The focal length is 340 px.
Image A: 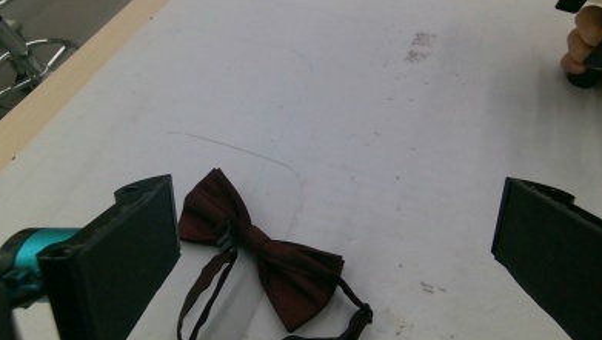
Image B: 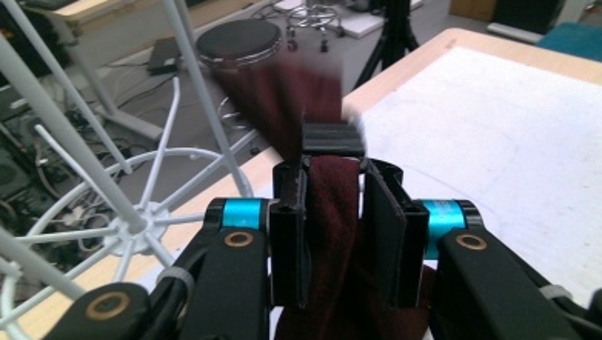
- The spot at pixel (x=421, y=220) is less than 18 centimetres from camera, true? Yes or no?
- yes
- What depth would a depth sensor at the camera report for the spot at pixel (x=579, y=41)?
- ~142.7 centimetres
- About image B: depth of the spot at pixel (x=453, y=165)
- ~41.8 centimetres
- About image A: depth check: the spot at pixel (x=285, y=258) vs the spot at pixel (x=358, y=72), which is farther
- the spot at pixel (x=358, y=72)
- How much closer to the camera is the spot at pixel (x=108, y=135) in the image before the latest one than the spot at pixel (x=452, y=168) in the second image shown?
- 12.4 centimetres
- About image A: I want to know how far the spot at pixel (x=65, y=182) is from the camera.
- ~26.8 centimetres
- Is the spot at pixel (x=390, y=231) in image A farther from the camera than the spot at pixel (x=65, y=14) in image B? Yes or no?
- no
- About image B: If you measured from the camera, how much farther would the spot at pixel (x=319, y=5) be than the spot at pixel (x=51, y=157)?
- ~89.6 centimetres
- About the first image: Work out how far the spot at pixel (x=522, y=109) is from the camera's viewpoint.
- ~29.7 centimetres
